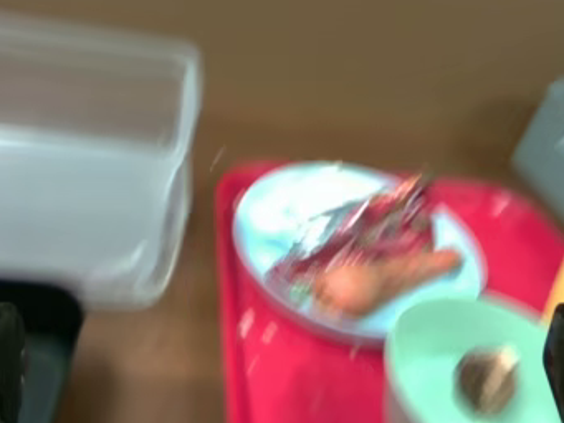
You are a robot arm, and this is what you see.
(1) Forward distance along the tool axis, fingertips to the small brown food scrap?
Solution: ~13.7 centimeters.
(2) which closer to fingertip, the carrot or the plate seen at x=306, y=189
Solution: The carrot.
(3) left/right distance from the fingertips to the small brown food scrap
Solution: Right 10.7 centimeters.
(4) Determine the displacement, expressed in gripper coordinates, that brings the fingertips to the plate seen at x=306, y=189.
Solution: Right 1.2 centimeters / down 15.1 centimeters / forward 30.0 centimeters.
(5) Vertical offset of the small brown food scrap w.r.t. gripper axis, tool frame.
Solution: Down 17.0 centimeters.
